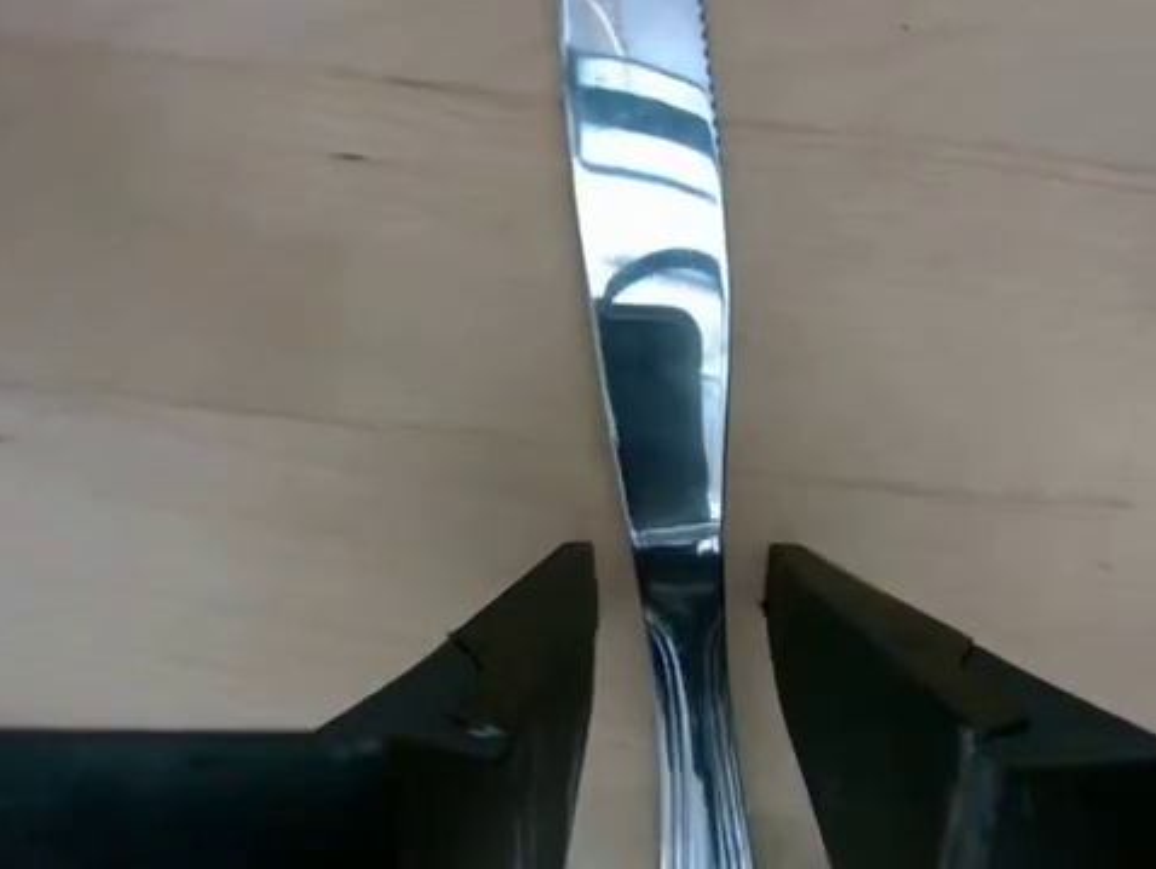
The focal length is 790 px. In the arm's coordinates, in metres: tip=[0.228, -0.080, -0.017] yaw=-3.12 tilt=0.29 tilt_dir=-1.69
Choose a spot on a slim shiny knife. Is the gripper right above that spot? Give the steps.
Slim shiny knife: at (637, 61)
Spot straight below the gripper: (655, 578)
Error right in the picture ~ -0.004 m
Error up in the picture ~ 0.067 m
Picture right, in the arm's axes = (cos(yaw), sin(yaw)) = (cos(-3.12), sin(-3.12)) = (-1.000, -0.022)
Picture up, in the arm's axes = (-sin(yaw), cos(yaw)) = (0.022, -1.000)
Move = error right * picture right + error up * picture up = -0.004 * (-1.000, -0.022) + 0.067 * (0.022, -1.000) = (0.005, -0.067) m
Target = tip + move = (0.228, -0.080) + (0.005, -0.067) = (0.233, -0.147) m
Distance to move = sqrt(0.005**2 + (-0.067)**2) = 0.067 m
Lined up (within 0.02 m)? 0.067 >= 0.02, so no
